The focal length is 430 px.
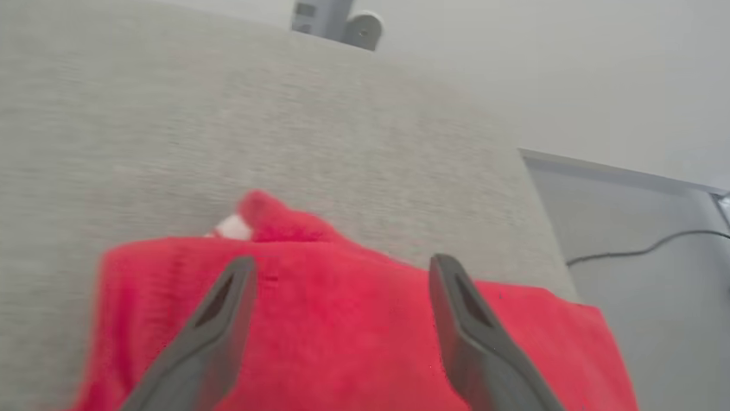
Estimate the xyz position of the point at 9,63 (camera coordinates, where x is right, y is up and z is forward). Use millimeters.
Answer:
(-181, 72, 197)

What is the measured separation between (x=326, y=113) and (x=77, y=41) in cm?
15.0

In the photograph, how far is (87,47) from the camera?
224 millimetres

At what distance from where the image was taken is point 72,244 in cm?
16.2

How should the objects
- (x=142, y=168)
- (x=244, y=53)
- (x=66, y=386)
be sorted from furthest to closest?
(x=244, y=53) → (x=142, y=168) → (x=66, y=386)

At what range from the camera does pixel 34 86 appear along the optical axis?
19.5 cm

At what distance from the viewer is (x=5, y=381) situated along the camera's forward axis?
131 millimetres

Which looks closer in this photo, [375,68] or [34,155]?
[34,155]

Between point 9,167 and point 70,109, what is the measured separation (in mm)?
43

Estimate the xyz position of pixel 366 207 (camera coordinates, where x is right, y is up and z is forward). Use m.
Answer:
(0.001, -0.001, 0.239)

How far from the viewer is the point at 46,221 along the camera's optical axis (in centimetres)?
16.2

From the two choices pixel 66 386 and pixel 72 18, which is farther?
pixel 72 18

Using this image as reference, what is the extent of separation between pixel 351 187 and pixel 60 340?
153 millimetres

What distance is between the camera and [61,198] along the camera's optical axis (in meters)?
0.170

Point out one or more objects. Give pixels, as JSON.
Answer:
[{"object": "garment", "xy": [341, 403]}, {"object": "cable", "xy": [655, 247]}]

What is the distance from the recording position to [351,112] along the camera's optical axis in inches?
11.16

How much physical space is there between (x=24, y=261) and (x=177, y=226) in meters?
0.058

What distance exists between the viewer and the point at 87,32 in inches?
9.11
